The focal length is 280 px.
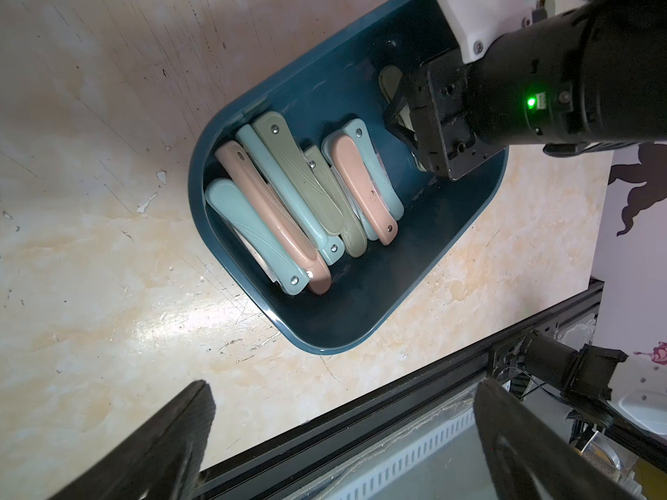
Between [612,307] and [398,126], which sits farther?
[612,307]

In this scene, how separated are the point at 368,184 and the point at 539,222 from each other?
0.349 metres

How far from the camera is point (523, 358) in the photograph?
1.456ft

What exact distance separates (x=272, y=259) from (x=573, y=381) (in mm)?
457

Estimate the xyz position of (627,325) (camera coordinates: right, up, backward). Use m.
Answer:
(0.647, -0.155, -0.606)

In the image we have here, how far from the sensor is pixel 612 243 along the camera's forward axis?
0.608 meters

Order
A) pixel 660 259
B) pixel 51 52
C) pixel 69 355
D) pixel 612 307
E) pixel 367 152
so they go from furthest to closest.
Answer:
pixel 612 307 > pixel 660 259 > pixel 367 152 > pixel 69 355 > pixel 51 52

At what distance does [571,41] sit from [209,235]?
7.18 inches

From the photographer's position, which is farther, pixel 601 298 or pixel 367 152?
pixel 601 298

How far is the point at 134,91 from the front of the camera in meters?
0.161

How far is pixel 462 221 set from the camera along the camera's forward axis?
23.6cm

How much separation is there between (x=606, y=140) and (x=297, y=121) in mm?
179

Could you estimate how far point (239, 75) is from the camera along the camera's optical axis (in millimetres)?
186

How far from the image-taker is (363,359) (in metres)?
0.296

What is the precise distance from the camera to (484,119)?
157 millimetres

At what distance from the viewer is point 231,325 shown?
0.219 meters

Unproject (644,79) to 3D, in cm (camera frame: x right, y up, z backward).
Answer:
(11.5, 5.9, -9.9)
